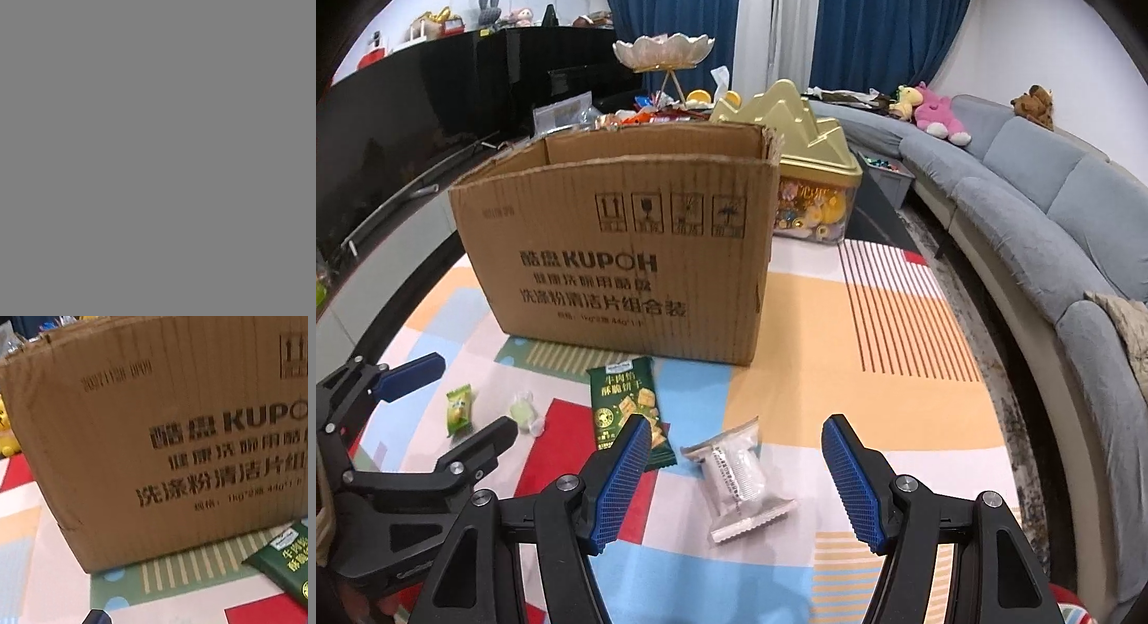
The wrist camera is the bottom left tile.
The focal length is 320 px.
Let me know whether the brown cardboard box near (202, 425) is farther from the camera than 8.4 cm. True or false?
True
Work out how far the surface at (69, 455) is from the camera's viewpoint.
That's 16.2 cm.
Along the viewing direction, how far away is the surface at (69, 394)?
About 14.6 cm.
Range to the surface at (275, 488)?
I'd say 19.1 cm.
